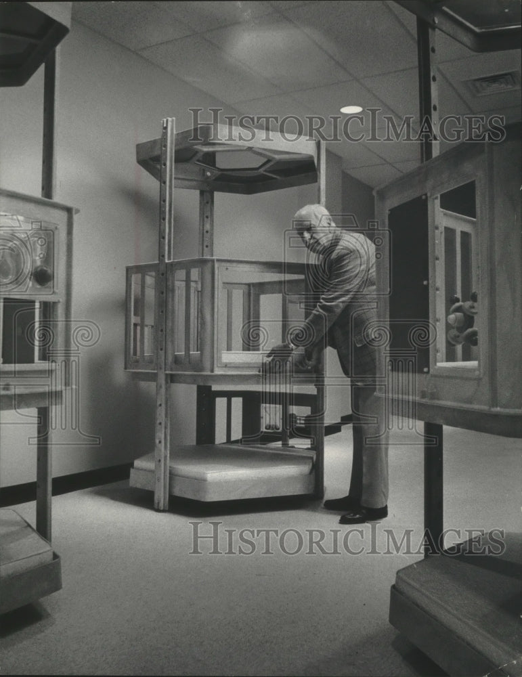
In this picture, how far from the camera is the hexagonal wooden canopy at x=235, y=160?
497 centimeters
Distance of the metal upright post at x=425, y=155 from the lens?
273 centimeters
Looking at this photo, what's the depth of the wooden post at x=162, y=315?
413 centimeters
